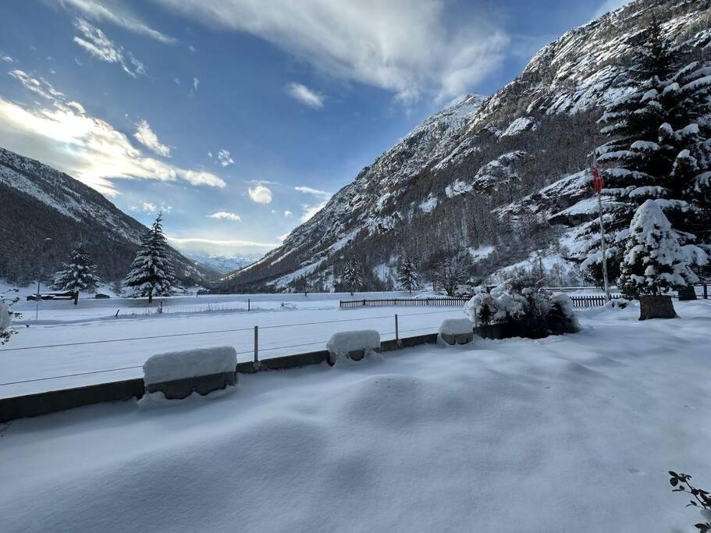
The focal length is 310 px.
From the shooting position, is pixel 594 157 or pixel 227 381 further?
pixel 594 157

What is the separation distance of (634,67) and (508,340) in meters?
16.5

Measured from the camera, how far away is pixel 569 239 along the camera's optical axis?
73000mm

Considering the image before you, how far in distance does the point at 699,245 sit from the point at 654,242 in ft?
15.7

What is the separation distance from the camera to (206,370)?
5.29 metres

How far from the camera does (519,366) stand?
6.52 meters

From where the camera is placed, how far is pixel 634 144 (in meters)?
14.8

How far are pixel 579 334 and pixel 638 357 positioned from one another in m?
2.88

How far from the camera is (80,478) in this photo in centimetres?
288

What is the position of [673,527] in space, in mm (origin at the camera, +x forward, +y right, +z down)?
(2633, 2667, 2195)

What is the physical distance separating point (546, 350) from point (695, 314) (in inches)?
384

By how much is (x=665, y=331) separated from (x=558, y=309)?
3096mm

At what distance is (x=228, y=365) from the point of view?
5.53 metres

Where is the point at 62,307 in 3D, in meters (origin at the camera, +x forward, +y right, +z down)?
(29.92, -27.92, 3.87)

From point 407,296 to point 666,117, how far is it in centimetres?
3729

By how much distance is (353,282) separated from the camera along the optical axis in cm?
5825

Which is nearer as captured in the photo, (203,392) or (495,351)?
(203,392)

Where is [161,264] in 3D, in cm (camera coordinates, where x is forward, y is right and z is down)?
(3709, -2289, -18)

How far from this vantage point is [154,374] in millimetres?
4949

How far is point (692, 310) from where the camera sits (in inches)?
532

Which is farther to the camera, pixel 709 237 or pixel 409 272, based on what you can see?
pixel 409 272

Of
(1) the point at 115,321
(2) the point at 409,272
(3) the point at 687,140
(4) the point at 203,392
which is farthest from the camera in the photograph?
(2) the point at 409,272

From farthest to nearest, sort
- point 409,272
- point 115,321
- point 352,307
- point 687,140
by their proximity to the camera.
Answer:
point 409,272 → point 352,307 → point 115,321 → point 687,140
